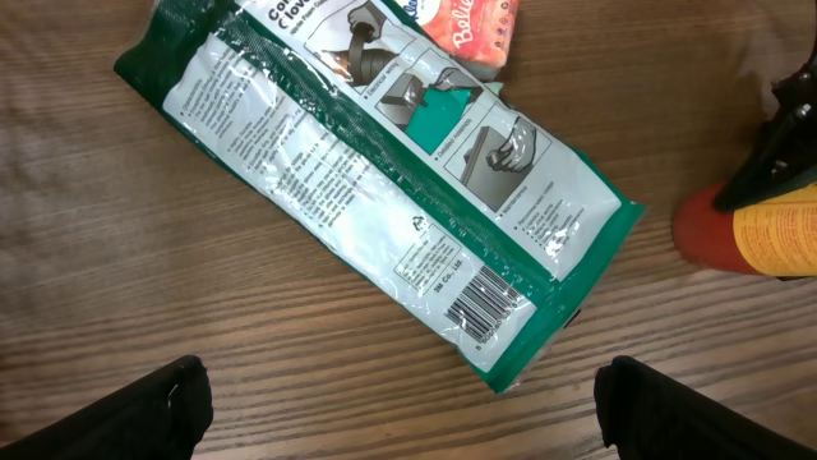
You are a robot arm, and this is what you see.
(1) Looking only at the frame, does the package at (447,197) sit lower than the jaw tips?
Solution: No.
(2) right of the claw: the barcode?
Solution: yes
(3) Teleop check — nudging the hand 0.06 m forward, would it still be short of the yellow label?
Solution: yes
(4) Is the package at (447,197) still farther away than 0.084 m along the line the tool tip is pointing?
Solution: yes
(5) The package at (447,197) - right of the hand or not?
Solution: yes
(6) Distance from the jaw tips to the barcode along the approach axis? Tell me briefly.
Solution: About 0.120 m.
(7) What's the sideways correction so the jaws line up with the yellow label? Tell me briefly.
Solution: Maybe 0.203 m right.
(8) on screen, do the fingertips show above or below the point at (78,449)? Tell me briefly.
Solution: In the photo, the fingertips are above the point at (78,449).
